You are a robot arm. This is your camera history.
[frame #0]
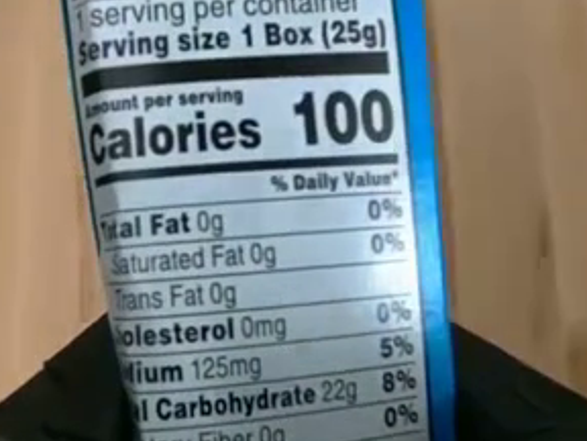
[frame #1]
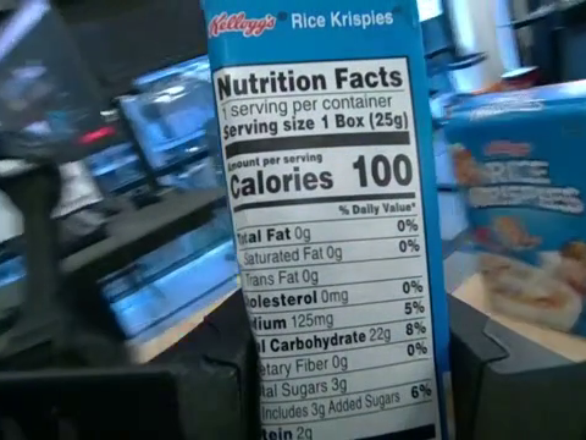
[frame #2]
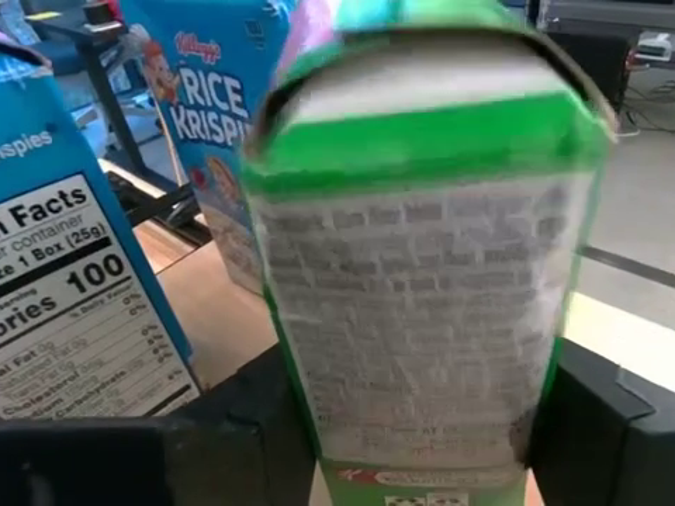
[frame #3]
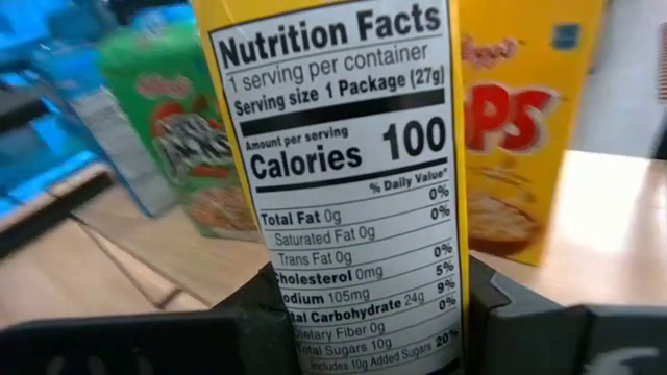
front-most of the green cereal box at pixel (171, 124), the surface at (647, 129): the green cereal box at pixel (171, 124)
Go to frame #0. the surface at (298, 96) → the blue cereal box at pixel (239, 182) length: 1.1 cm
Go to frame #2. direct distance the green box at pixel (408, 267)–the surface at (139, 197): 58.3 cm
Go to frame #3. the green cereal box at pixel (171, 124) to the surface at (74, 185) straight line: 69.3 cm
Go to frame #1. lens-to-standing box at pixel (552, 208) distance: 18.0 cm
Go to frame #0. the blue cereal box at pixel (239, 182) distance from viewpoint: 6.7 cm
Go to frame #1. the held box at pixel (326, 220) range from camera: 6.9 cm
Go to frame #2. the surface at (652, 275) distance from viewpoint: 148.7 cm
